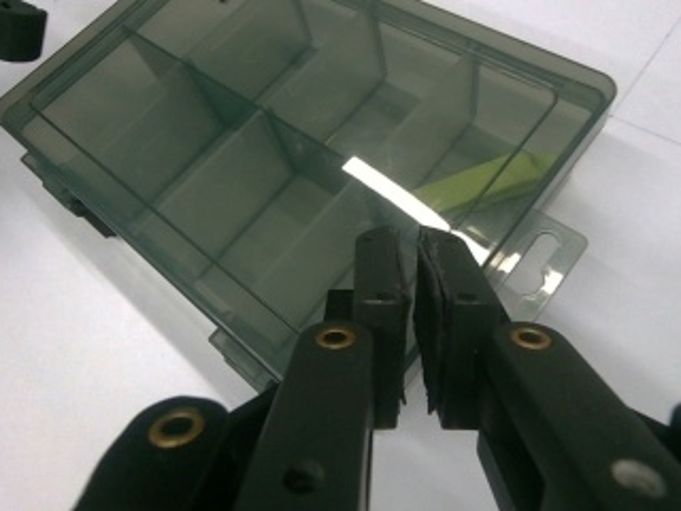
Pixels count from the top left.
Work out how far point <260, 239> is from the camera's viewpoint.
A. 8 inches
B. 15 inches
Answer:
A. 8 inches
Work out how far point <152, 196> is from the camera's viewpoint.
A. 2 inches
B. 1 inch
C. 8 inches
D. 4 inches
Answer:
C. 8 inches
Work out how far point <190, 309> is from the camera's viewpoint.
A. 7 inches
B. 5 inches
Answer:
A. 7 inches
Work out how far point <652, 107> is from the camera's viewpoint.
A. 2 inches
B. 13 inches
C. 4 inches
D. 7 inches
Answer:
D. 7 inches
